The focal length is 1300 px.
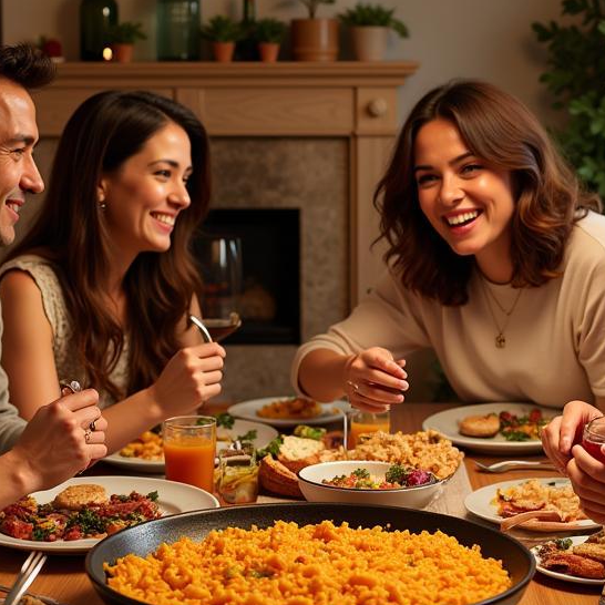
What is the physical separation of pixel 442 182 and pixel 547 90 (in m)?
2.88

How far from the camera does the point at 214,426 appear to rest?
208cm

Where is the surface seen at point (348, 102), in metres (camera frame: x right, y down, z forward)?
(0.19, -0.83, 5.36)

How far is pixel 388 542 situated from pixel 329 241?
12.7 ft

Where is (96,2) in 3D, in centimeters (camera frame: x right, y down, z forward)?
(-84, -123, 531)

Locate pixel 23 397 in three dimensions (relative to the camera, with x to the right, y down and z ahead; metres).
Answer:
(-0.56, 0.19, 2.61)

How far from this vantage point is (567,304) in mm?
2858

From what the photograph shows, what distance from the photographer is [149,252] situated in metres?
3.07

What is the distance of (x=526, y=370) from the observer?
2.88m

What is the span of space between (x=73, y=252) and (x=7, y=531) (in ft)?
3.58

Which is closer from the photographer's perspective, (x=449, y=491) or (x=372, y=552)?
(x=372, y=552)

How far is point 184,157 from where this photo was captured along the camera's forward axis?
302cm

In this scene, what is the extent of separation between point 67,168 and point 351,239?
265cm

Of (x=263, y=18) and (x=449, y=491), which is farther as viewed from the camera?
(x=263, y=18)

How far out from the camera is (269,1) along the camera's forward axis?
5.45 metres

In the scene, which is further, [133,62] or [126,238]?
[133,62]

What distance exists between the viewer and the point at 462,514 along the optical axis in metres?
2.02

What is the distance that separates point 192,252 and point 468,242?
99cm

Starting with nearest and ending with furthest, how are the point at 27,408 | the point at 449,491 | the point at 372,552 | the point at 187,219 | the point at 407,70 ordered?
the point at 372,552 < the point at 449,491 < the point at 27,408 < the point at 187,219 < the point at 407,70

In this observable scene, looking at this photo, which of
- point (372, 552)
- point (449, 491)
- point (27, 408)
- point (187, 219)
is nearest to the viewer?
point (372, 552)

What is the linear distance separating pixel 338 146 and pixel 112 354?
2.72 metres

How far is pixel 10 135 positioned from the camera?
2.21 m

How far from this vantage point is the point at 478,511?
6.52ft
